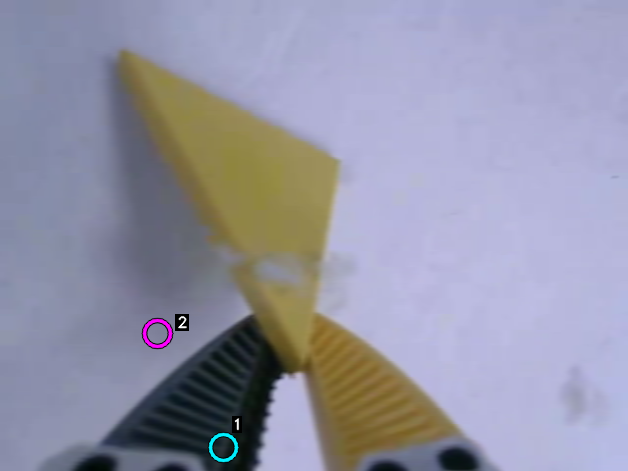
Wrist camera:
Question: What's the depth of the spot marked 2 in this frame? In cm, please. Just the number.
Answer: 12.7

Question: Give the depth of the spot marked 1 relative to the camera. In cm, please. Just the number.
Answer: 8.1

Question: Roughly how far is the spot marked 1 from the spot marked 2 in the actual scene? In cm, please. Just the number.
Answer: 5.5

